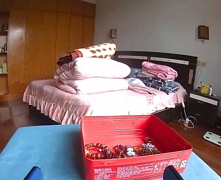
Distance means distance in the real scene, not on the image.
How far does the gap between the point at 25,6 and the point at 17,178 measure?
3.707 metres

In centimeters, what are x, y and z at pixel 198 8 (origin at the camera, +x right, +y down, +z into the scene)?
(155.6, -157.1, 214.9)

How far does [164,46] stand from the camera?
2.752m

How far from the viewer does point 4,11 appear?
2.418m

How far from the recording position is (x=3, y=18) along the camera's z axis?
8.527 ft

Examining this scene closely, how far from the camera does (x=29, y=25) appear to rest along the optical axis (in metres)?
2.910

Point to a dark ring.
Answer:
(148,139)

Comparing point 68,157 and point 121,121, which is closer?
point 68,157

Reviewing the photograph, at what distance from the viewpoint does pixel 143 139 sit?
0.466 meters

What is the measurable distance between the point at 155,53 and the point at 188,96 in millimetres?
1104

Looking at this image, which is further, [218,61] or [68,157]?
[218,61]

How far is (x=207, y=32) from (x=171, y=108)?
1.537 meters

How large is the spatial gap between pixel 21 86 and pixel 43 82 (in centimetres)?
143.4

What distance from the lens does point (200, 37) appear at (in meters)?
2.206

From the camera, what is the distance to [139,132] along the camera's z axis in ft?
1.672

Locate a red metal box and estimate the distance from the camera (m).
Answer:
(134, 173), 0.269 m

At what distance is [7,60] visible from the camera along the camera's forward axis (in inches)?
107.38

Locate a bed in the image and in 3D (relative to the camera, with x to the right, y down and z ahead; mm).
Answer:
[102,96], at (-65, 51, 1292)

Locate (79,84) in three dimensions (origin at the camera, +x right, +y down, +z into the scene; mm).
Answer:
(-263, -49, 1282)

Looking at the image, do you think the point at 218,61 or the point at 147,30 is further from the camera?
the point at 147,30
